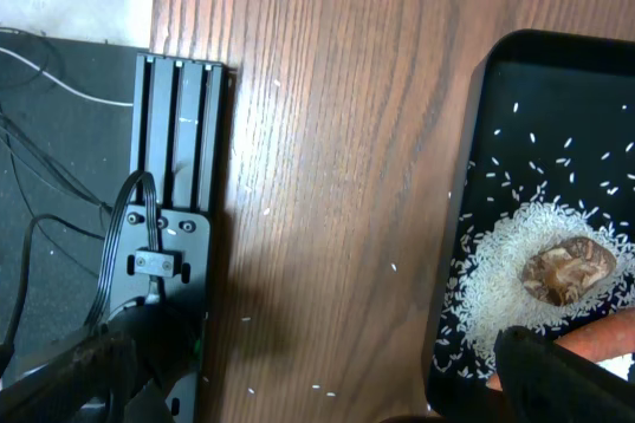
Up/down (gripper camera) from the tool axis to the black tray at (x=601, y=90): up
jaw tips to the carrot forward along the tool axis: 5.6 inches
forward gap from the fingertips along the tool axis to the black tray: 8.4 inches
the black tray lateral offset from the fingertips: 8.0 inches to the right
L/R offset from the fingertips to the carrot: 9.1 inches to the right
